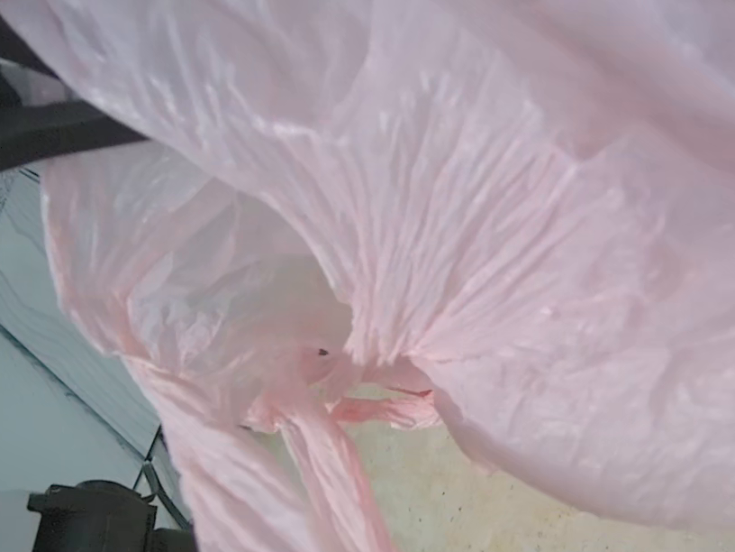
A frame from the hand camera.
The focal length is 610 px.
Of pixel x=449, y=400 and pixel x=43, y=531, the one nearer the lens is pixel x=449, y=400.
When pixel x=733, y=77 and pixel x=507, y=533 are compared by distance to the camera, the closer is pixel x=733, y=77.
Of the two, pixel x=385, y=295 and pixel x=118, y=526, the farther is pixel x=118, y=526.
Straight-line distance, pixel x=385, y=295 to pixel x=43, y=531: 40 cm.
